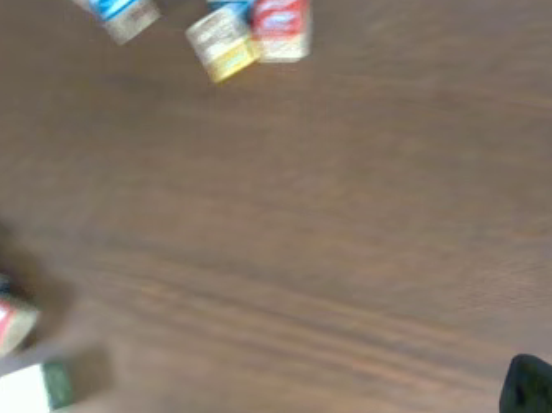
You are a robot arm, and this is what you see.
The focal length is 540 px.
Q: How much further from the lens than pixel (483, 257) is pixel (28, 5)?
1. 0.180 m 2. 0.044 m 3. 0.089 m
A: 3
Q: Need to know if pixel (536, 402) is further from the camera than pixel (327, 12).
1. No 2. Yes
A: 1
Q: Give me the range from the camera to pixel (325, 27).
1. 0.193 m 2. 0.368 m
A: 2
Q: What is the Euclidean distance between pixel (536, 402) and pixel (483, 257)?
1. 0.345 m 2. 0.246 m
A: 2
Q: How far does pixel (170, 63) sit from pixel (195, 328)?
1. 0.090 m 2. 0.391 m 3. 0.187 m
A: 3
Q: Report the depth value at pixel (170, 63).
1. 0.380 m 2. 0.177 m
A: 1
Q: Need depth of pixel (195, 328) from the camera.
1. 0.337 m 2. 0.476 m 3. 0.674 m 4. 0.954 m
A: 1
